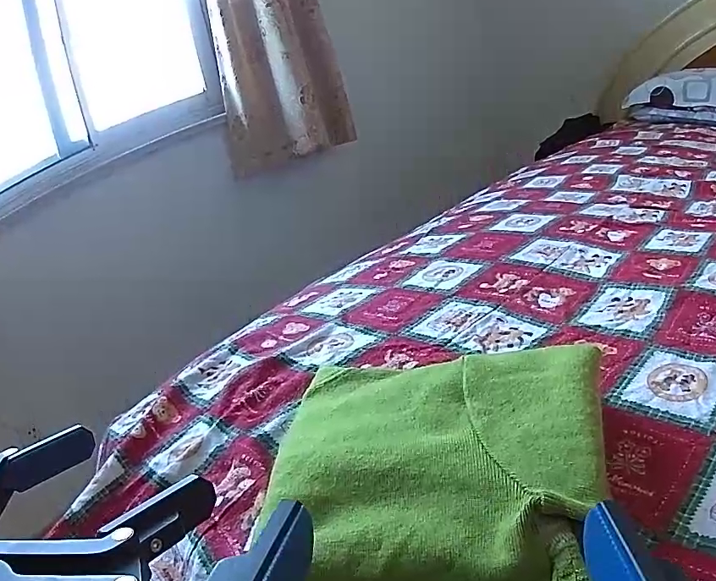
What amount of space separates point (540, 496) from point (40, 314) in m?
1.36

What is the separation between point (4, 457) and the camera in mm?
202

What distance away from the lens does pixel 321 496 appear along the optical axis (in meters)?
0.29

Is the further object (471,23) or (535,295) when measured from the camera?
(471,23)

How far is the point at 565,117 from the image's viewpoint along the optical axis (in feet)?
6.33

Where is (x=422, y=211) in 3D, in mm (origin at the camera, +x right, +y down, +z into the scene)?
(231, -292, 1897)

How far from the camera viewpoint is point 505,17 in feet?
6.40

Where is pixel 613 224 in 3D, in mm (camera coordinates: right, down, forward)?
(354, -103, 671)

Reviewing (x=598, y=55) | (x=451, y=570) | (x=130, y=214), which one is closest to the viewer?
(x=451, y=570)

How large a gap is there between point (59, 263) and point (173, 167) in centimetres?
40.9

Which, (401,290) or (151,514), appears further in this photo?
(401,290)

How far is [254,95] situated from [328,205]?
43.8 cm

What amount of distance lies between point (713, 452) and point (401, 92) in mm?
1703

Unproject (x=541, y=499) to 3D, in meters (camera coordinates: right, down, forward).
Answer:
(0.086, 0.098, 0.221)

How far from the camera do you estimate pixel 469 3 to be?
1927 millimetres

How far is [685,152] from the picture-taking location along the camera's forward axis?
977 millimetres

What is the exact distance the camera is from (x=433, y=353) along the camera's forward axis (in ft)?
1.60

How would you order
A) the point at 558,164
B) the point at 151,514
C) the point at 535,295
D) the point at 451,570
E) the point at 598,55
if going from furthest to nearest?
the point at 598,55, the point at 558,164, the point at 535,295, the point at 451,570, the point at 151,514

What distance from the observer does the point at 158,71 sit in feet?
4.53

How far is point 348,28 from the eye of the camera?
1.60m

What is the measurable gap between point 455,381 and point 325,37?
1.41m

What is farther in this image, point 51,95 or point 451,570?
point 51,95

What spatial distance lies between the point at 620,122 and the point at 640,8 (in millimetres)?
500
